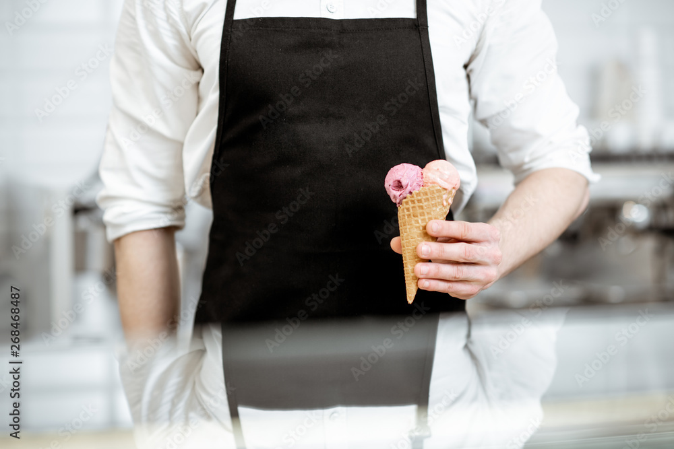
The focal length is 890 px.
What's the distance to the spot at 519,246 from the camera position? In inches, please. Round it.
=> Depth: 45 inches.
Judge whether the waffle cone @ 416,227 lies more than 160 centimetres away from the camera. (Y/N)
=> N.
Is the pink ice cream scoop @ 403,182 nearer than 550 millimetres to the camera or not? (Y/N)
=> N.
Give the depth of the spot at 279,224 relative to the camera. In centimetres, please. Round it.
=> Somewhere near 116 centimetres.
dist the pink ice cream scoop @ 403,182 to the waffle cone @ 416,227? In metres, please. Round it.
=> Approximately 0.05 metres.
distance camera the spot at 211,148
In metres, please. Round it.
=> It's about 1.20 metres away.
